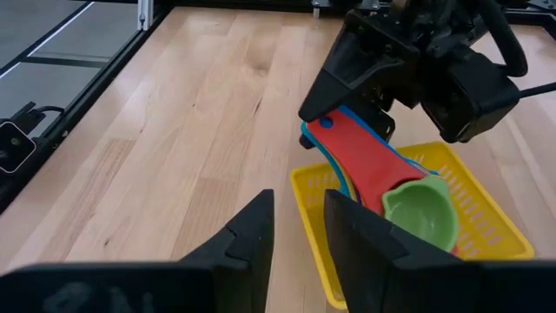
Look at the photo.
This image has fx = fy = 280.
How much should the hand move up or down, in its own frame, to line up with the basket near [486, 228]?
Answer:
Down by 8.3 cm
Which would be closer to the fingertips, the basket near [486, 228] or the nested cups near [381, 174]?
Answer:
The nested cups
